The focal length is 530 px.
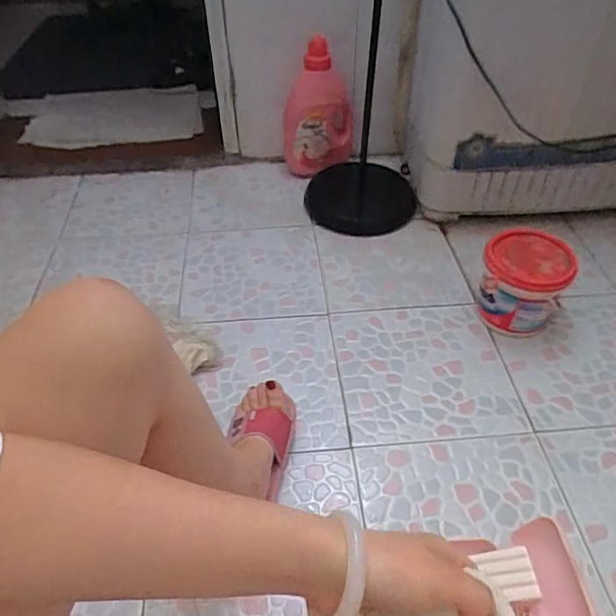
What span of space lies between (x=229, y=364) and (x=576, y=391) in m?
0.59

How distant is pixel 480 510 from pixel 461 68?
869 mm

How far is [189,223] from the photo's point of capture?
1152mm

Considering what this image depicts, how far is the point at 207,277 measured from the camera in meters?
1.04

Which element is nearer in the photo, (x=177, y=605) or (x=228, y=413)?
(x=177, y=605)

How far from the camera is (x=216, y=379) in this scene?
91.0 cm

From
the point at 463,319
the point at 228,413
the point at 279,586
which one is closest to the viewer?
the point at 279,586

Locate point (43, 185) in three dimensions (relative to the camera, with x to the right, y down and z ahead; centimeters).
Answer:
(-58.0, -26.8, 116.9)

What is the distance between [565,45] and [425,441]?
0.78 metres

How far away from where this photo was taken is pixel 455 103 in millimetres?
1185

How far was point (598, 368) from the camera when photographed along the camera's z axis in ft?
3.04

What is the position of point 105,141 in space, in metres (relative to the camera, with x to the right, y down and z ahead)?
(-0.469, -0.385, 1.235)

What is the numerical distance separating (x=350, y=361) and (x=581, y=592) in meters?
0.47

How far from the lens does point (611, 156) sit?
106.7 cm

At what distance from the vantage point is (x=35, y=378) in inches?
12.78

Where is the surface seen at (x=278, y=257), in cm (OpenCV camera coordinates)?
(-6.1, -10.5, 110.8)

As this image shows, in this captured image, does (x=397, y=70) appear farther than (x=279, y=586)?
Yes

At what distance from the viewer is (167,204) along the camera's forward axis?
1166mm

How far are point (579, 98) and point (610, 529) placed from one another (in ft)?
2.50

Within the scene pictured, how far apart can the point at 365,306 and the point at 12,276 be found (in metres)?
0.67

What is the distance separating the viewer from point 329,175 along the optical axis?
125.8 centimetres

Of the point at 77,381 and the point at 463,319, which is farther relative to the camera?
the point at 463,319

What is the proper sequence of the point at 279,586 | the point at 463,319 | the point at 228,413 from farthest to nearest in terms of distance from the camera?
the point at 463,319, the point at 228,413, the point at 279,586
